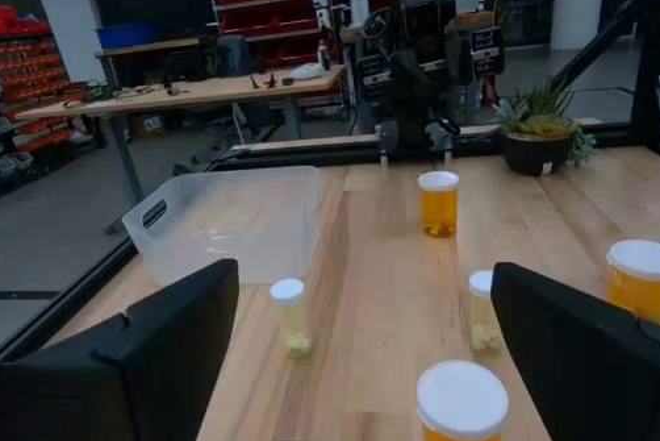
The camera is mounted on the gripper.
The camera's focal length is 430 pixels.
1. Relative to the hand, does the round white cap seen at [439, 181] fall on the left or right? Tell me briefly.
Right, I think.
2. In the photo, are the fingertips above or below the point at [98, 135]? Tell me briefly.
In the photo, the fingertips are below the point at [98, 135].
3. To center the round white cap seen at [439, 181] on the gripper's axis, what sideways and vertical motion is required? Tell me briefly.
Move 104 mm right and 74 mm down.
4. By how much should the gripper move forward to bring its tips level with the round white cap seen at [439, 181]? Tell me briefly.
358 mm more.
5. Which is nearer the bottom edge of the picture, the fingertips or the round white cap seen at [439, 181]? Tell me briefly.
The fingertips are closer to the bottom edge than the round white cap seen at [439, 181].
